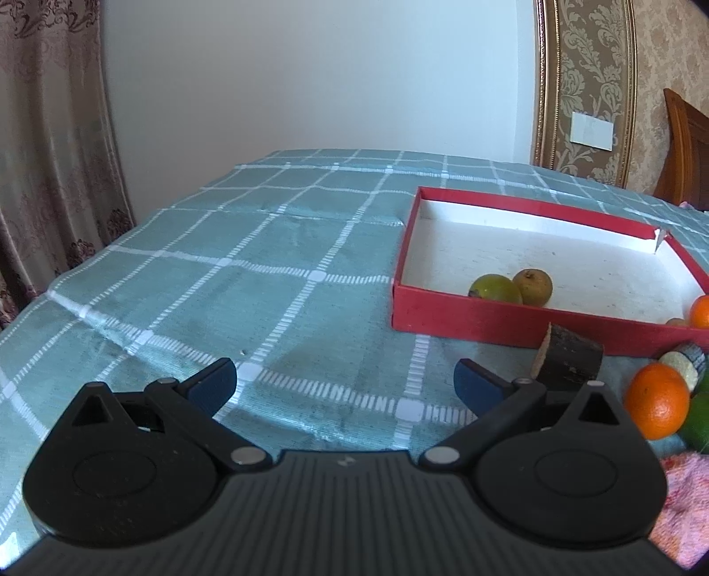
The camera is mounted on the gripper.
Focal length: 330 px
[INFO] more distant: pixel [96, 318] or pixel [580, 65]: pixel [580, 65]
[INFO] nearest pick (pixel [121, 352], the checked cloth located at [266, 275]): pixel [121, 352]
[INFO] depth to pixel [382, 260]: 0.274 m
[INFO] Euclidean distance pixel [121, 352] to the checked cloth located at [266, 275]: 0.129 m
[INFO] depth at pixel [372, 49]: 0.689 m
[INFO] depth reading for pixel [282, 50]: 0.690 m
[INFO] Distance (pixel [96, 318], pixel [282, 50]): 0.786 m
